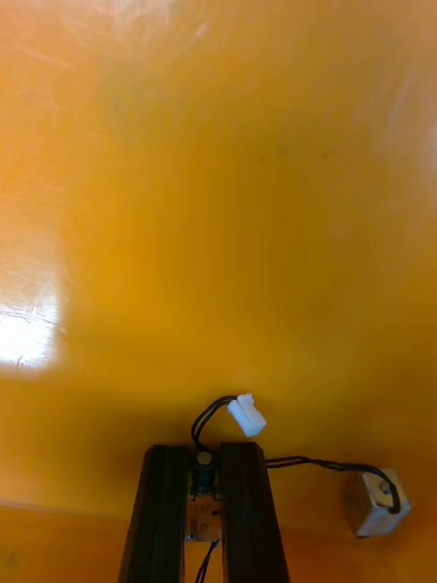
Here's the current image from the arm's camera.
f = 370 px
Question: Could you estimate how far the spot at (165, 334) is from the camera? Reply in plain English.
Answer: In this image, the depth of the spot at (165, 334) is roughly 7.8 centimetres.

Question: Could you estimate how far the spot at (325, 460) is from the camera? Reply in plain English.
Answer: In this image, the depth of the spot at (325, 460) is roughly 10.5 centimetres.

Question: Could you estimate how far the spot at (28, 534) is from the camera? Reply in plain English.
Answer: In this image, the depth of the spot at (28, 534) is roughly 10.5 centimetres.

Question: Could you estimate how far the spot at (105, 565) is from the camera? Reply in plain English.
Answer: In this image, the depth of the spot at (105, 565) is roughly 10.6 centimetres.

Question: Could you estimate how far the spot at (157, 146) is from the camera? Reply in plain English.
Answer: In this image, the depth of the spot at (157, 146) is roughly 5.9 centimetres.

Question: Could you estimate how far the spot at (163, 493) is from the camera? Reply in plain English.
Answer: In this image, the depth of the spot at (163, 493) is roughly 8.4 centimetres.

Question: How far would I have to move to get from the spot at (157, 146) to the spot at (163, 493) in a straight line? Reply in plain English.
Answer: The spot at (157, 146) and the spot at (163, 493) are 7.4 centimetres apart.

